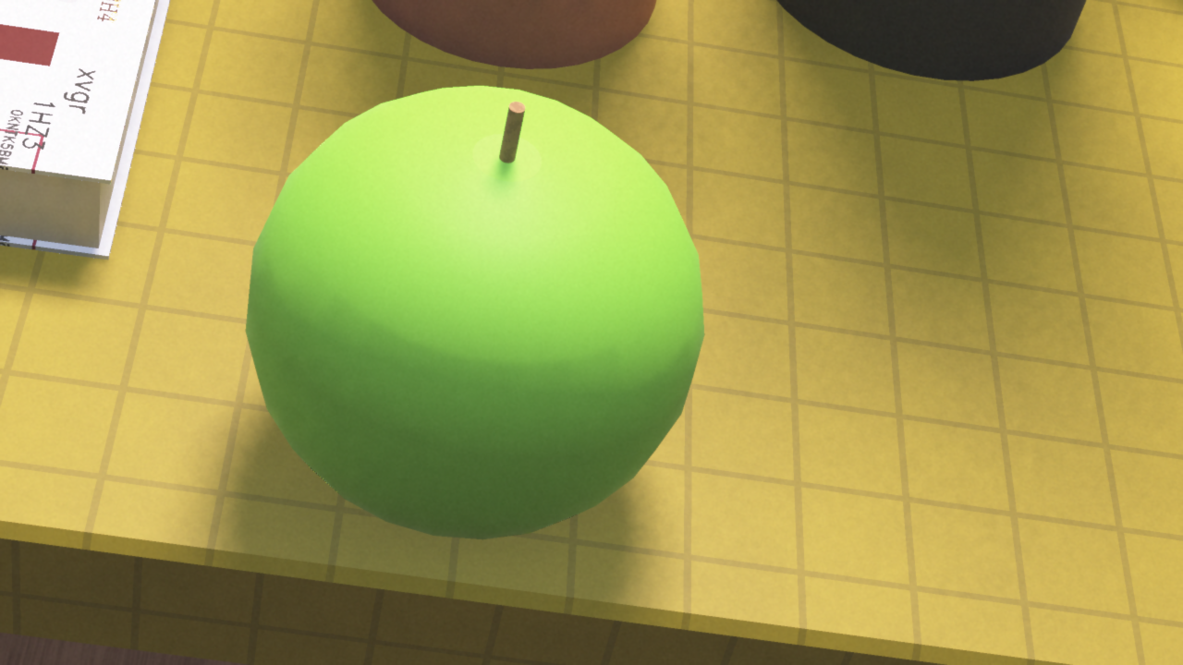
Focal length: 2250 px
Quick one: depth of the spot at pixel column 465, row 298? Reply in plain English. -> Close to 12.8 inches.
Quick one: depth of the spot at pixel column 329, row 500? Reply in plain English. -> Close to 14.7 inches.
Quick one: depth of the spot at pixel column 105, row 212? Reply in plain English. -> Close to 16.0 inches.
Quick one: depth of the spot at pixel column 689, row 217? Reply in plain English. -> Close to 17.2 inches.
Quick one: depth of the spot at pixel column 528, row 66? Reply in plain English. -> Close to 18.0 inches.
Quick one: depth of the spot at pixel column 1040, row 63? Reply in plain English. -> Close to 19.3 inches.
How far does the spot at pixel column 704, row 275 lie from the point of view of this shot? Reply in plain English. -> Close to 16.8 inches.
